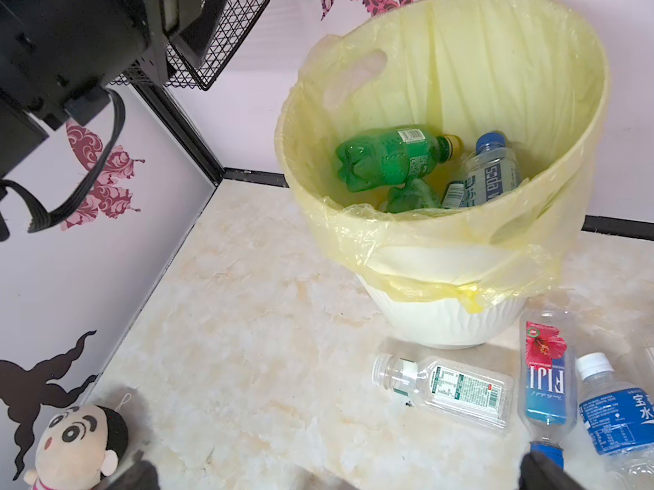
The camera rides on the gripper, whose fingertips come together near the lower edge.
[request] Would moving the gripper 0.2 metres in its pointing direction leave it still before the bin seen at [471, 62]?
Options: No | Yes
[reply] Yes
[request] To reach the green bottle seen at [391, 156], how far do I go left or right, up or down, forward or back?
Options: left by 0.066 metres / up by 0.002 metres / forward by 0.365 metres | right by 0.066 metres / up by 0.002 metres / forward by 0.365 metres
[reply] right by 0.066 metres / up by 0.002 metres / forward by 0.365 metres
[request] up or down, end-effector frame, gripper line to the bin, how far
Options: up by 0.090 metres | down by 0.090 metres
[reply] up by 0.090 metres
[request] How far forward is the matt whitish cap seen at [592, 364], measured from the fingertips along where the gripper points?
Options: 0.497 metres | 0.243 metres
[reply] 0.243 metres
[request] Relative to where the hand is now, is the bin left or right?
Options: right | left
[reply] right
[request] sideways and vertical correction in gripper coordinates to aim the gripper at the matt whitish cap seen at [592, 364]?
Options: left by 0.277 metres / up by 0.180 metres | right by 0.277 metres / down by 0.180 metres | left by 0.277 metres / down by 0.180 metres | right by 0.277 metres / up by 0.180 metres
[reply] right by 0.277 metres / down by 0.180 metres
